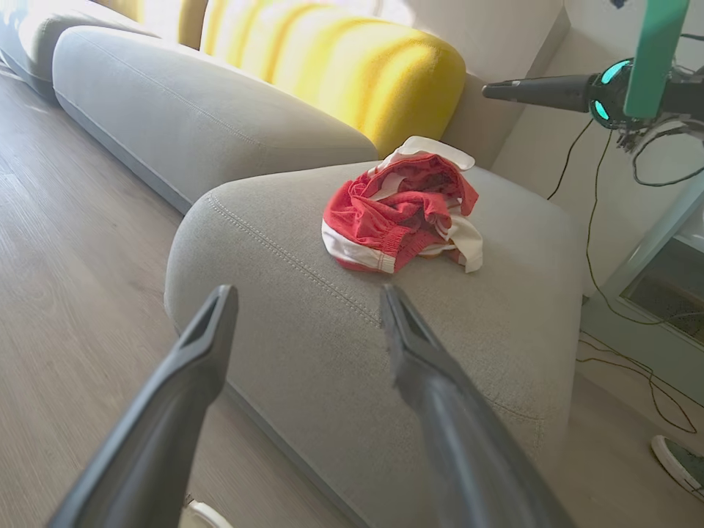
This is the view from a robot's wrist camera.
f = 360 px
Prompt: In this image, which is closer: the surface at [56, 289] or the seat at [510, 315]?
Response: seat at [510, 315]

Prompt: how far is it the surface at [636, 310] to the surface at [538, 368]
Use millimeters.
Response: 1041

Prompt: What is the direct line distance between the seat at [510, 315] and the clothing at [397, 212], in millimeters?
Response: 177

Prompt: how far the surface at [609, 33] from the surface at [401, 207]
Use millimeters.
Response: 1293

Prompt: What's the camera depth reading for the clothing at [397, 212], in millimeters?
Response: 425

